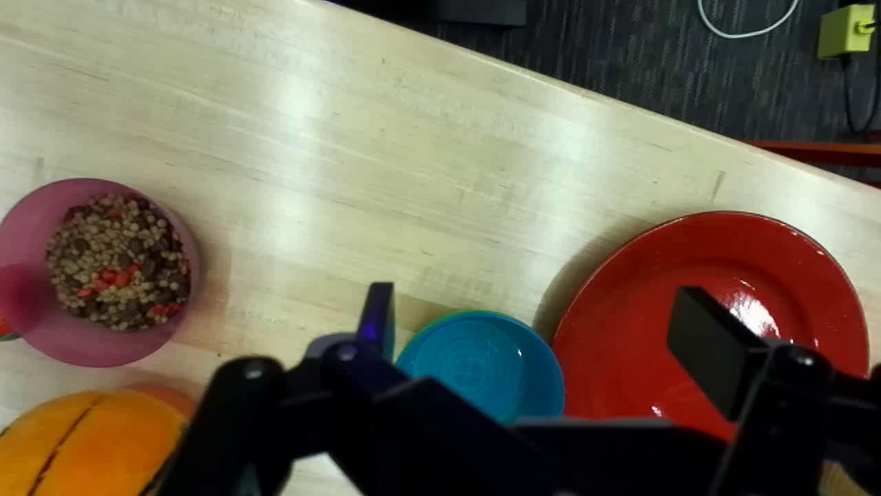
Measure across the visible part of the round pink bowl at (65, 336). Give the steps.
Real size ≈ 12.1 cm
Opposite edges: (100, 180), (100, 366)
Size in the image = 366 - 180 = 186 px
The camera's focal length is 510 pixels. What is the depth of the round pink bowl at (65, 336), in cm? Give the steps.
Distance = focal length * real size / size in the image = 510 * 12.1 / 186 = 33.2 cm
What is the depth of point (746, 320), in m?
0.40
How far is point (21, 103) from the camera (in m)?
0.33
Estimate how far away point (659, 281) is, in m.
0.38
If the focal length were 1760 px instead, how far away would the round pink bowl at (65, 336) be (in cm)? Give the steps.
Distance = focal length * real size / size in the image = 1760 * 12.1 / 186 = 114.5 cm
